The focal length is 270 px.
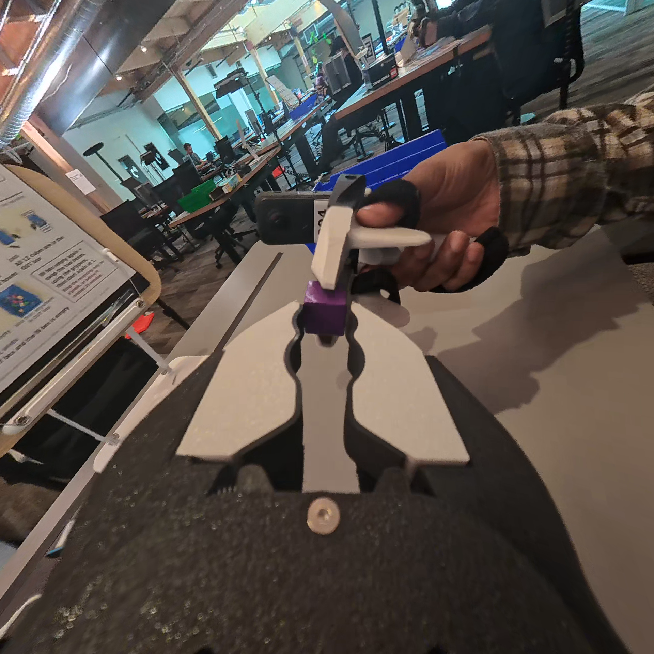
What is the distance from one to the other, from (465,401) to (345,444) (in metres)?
0.036

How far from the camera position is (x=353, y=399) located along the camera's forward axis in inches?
3.04

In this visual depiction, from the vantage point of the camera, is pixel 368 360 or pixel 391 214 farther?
pixel 391 214

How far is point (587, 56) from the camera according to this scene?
107.38 inches

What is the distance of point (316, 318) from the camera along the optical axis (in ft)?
0.435

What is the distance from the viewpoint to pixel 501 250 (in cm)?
19.4

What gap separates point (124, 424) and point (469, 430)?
0.604m

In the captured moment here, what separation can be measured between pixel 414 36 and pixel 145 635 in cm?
222.4

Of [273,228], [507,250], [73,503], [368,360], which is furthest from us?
[73,503]

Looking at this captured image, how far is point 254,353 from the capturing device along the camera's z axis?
9.3 centimetres

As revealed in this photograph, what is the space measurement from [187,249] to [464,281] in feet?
17.677

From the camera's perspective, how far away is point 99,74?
4138mm

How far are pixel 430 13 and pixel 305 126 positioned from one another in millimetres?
2581

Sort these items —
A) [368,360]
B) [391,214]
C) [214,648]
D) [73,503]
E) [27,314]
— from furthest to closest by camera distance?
[73,503] > [27,314] > [391,214] > [368,360] > [214,648]

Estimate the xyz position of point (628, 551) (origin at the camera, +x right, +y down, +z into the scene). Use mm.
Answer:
(180, 134, 163)

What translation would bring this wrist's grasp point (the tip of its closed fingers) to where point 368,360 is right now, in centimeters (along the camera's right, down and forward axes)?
(1.5, 2.1, -5.2)

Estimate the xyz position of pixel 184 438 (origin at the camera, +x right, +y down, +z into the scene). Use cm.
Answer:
(-3.4, 2.7, 6.6)

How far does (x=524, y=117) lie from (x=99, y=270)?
3233 mm

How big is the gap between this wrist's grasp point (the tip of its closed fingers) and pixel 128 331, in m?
0.449

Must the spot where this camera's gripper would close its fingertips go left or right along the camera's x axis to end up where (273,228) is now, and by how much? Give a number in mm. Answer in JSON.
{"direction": "left", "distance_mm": 48}

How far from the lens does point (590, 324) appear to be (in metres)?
0.261

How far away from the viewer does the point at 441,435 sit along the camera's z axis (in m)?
0.068

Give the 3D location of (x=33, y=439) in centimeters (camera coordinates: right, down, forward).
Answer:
(-94.6, 36.2, 88.6)

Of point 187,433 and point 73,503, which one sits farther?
point 73,503

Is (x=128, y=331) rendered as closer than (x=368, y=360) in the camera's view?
No

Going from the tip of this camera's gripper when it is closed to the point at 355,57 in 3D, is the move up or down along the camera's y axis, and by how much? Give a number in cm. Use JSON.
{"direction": "up", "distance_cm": 167.5}

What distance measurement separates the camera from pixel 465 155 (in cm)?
19.5
